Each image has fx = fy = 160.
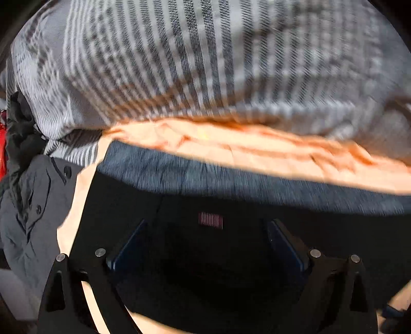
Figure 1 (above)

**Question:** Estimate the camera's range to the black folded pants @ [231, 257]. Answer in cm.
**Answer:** About 10.8 centimeters from the camera.

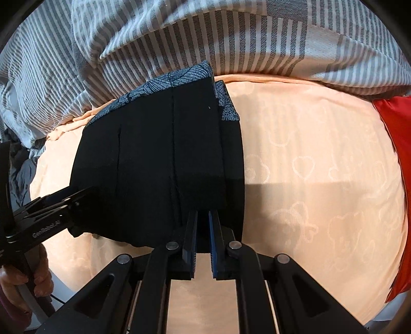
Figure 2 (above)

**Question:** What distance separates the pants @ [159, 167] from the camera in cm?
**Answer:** The depth is 13.2 centimeters.

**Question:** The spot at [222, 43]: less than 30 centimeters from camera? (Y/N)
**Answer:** Y

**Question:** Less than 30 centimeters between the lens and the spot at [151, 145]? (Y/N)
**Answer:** Y

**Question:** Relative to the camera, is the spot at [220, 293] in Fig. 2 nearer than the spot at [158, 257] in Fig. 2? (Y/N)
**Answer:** N

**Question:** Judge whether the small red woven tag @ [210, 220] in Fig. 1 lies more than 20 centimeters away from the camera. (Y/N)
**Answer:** N

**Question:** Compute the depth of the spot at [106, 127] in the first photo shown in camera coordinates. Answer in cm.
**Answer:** 16.3 centimeters.

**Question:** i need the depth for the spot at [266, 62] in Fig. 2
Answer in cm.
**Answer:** Roughly 17.3 centimeters.

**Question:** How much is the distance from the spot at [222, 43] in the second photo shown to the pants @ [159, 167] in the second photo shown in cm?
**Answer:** roughly 17.3 centimeters

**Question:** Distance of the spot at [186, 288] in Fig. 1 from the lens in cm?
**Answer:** The camera is 9.5 centimeters from the spot at [186, 288] in Fig. 1.

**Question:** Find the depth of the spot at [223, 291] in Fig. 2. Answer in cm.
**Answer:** Roughly 14.3 centimeters.

